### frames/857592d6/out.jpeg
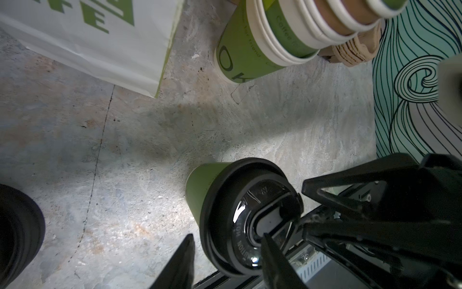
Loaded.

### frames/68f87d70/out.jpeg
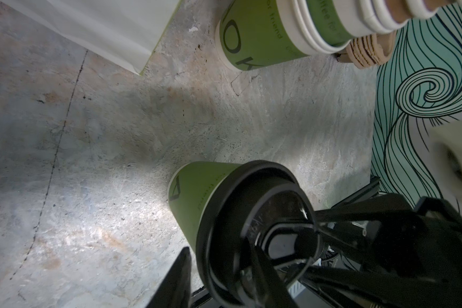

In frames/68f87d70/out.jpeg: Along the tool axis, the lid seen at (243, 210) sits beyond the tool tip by 0.010 metres.
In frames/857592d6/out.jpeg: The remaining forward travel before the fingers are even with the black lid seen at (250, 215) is 0.017 metres.
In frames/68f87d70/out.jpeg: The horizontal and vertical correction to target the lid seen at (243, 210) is 0.013 metres to the right and 0.019 metres up.
